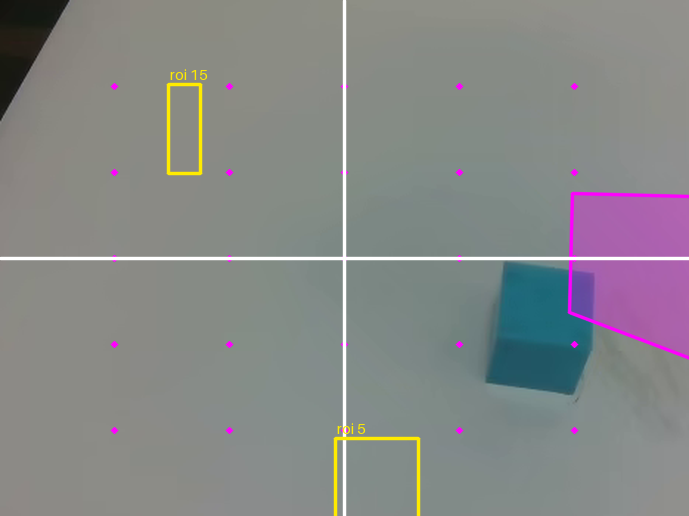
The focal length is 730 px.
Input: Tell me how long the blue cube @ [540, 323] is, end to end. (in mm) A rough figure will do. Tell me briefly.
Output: Measured along its longest side, the blue cube @ [540, 323] is about 63 mm.
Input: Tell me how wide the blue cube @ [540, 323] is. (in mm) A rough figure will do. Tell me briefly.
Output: The breadth of the blue cube @ [540, 323] is about 45 mm.
